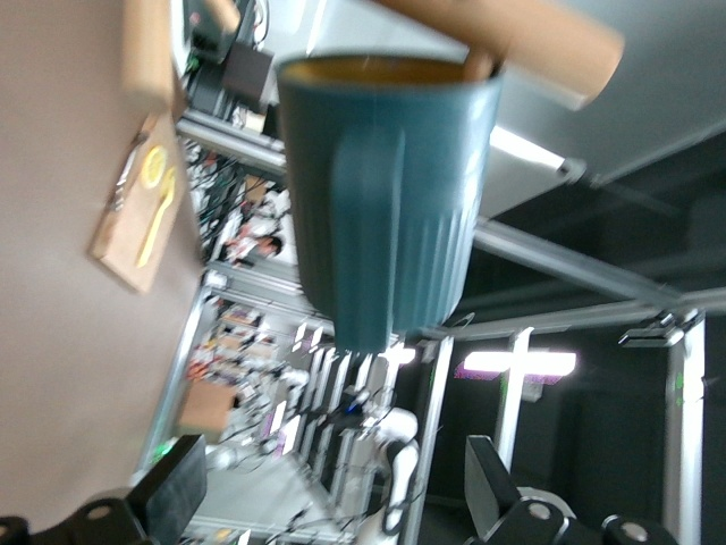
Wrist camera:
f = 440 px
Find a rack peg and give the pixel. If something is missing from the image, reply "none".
(533, 35)
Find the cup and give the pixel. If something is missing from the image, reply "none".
(380, 192)
